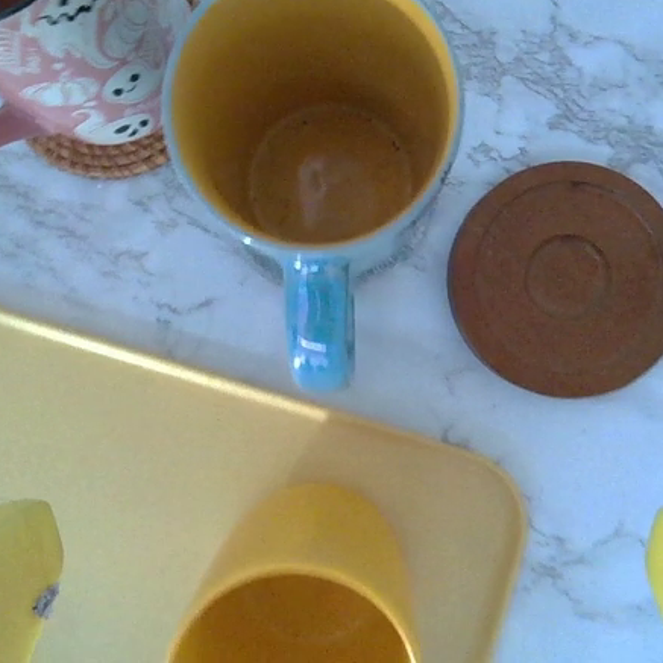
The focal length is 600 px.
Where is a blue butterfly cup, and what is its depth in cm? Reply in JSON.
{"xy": [308, 102], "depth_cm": 26.3}
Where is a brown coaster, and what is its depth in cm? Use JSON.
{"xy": [568, 278], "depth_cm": 27.7}
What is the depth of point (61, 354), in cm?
28.0
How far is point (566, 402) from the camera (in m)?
0.28
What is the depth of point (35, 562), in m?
0.09
